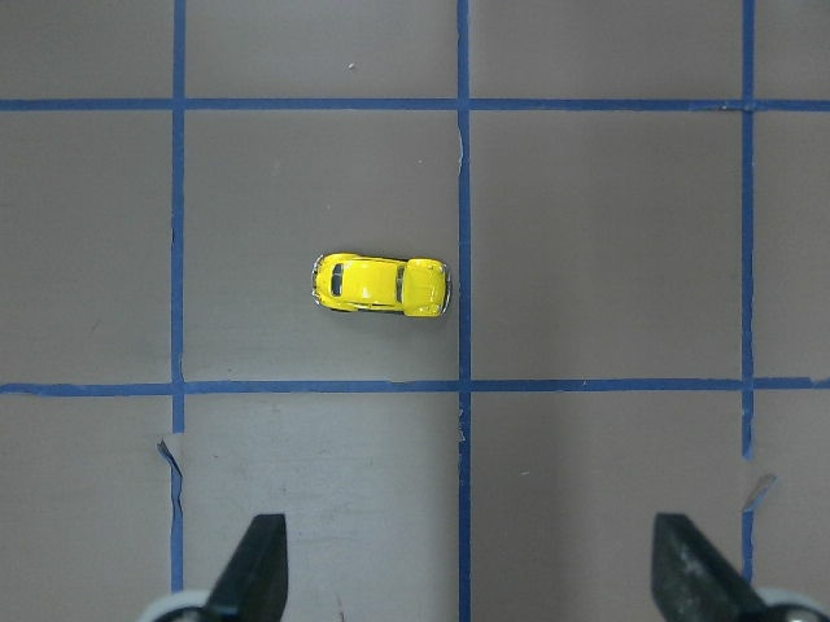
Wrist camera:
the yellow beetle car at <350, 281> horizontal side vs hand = Left
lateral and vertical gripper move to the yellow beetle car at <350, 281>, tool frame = Left 6.7 cm, then up 4.9 cm
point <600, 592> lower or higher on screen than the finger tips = Lower
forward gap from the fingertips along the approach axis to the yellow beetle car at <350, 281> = 32.3 cm
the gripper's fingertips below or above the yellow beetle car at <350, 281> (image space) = Below
